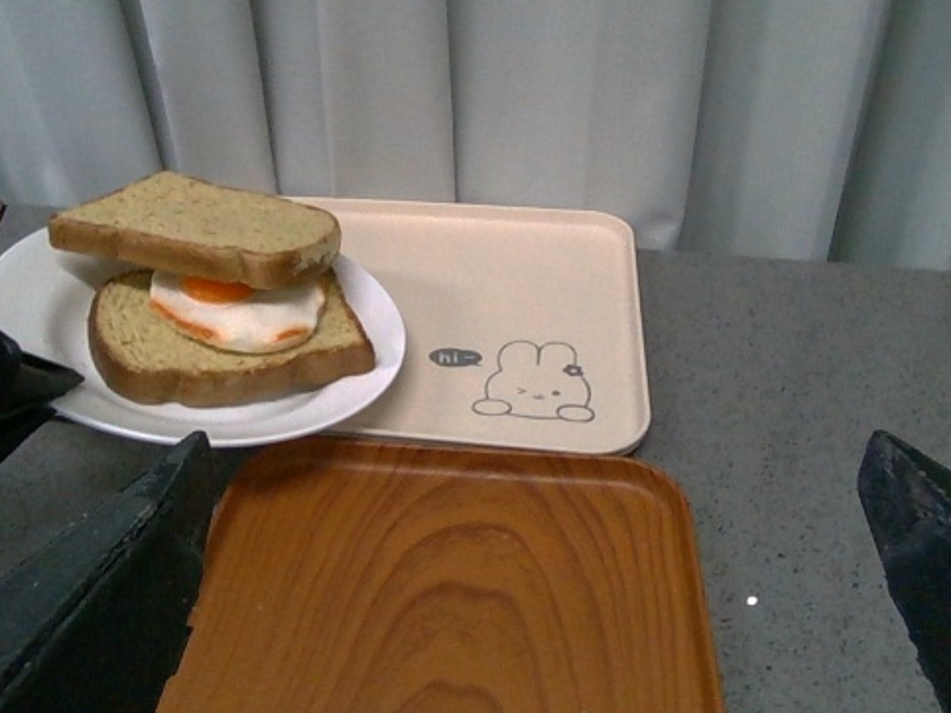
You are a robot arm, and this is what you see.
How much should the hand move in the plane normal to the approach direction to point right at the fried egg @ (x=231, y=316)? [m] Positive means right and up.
(-0.130, -0.158)

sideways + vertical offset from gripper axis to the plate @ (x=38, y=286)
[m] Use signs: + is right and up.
(-0.249, -0.159)

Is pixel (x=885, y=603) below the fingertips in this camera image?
yes

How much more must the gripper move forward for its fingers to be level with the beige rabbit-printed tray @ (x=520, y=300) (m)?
0.376

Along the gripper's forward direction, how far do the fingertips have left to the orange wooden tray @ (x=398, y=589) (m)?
0.153

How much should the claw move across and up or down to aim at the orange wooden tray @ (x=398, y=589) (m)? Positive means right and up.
(-0.035, -0.223)

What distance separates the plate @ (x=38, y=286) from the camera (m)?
0.446

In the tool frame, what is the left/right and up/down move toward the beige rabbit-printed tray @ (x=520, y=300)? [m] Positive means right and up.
(0.033, -0.212)

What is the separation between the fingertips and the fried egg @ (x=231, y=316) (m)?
0.342

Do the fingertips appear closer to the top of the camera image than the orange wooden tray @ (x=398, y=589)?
yes

